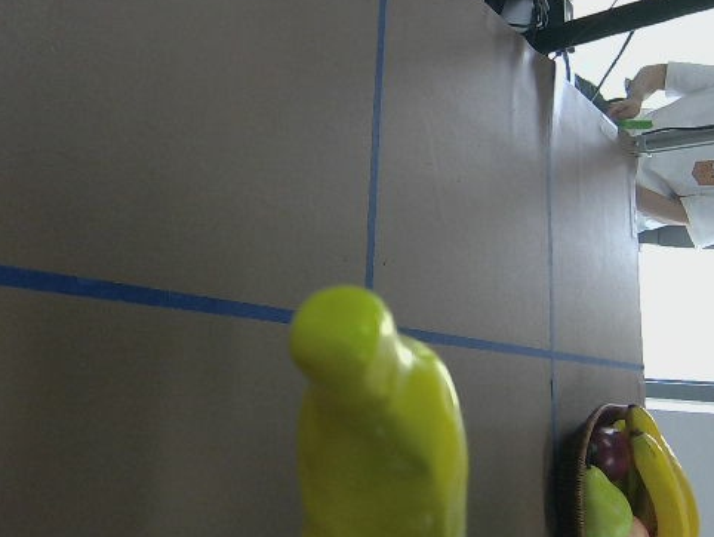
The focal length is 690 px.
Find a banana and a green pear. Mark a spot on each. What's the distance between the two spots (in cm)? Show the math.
Banana: at (652, 462), depth ≈ 84.5 cm
Green pear: at (609, 516), depth ≈ 77.4 cm
Gap across the image ≈ 9.1 cm
Depth gap = 84.5 − 77.4 = 7.1 cm
Straight-line distance = √(gap across the image² + depth gap²) = √(9.1² + 7.1²) = 11.5 cm
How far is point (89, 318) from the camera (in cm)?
37.8
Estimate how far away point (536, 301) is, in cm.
84.2
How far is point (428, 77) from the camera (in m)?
0.693
